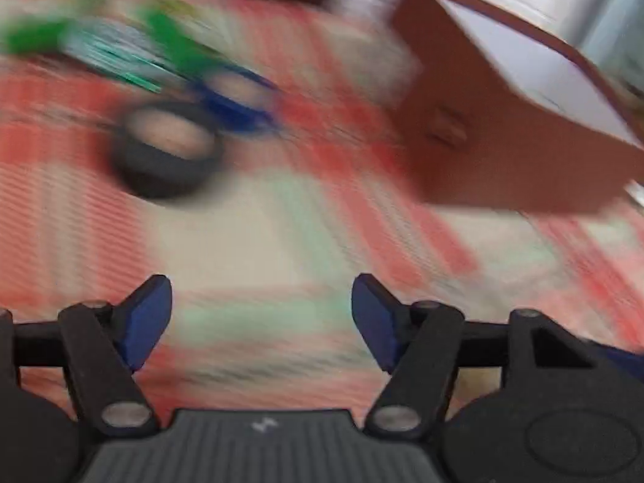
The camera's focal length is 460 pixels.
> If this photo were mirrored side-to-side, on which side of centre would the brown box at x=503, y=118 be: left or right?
left
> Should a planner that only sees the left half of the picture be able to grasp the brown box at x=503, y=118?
no
